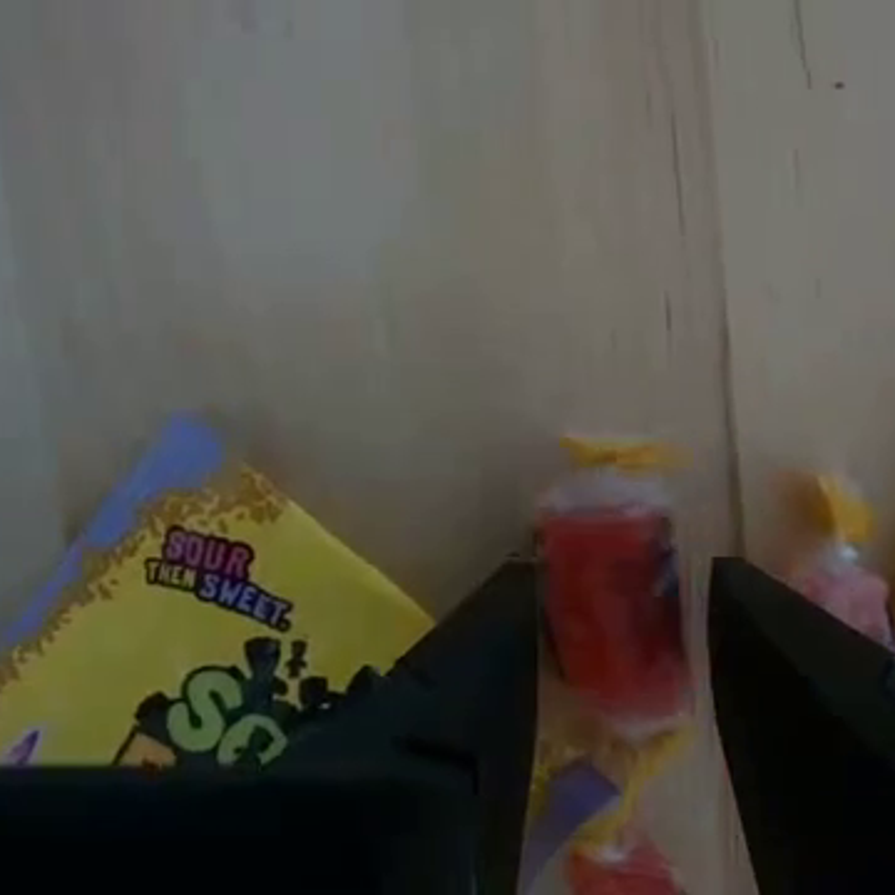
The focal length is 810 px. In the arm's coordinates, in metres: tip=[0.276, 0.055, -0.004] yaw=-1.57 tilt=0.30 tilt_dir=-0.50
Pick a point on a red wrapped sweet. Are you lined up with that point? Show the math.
Red wrapped sweet: pixel (610, 578)
Where the gripper would land: (605, 588)
Gap right in the image ≈ 0.000 m
Gap up in the image ≈ 0.001 m
Image right, in the arm's axes = (cos(yaw), sin(yaw)) = (cos(-1.57), sin(-1.57)) = (0.001, -1.000)
Image up, in the arm's axes = (-sin(yaw), cos(yaw)) = (1.000, 0.001)
Move = gap right × image right + gap up × image up = 0.000 × (0.001, -1.000) + 0.001 × (1.000, 0.001) = (0.001, 0.000) m
Target = tip + move = (0.276, 0.055) + (0.001, 0.000) = (0.277, 0.055) m
Distance to move = √(0.001² + 0.000²) = 0.001 m
Lined up (within 0.02 m)? 0.001 < 0.02, so yes
